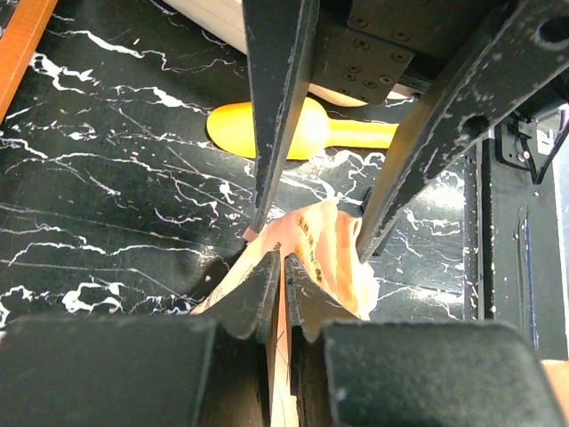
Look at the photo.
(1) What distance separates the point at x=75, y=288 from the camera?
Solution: Roughly 266 millimeters
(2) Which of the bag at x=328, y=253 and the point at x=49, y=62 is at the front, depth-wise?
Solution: The bag at x=328, y=253
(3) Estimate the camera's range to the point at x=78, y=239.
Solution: Roughly 274 millimeters
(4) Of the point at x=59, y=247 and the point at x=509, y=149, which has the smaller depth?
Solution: The point at x=59, y=247
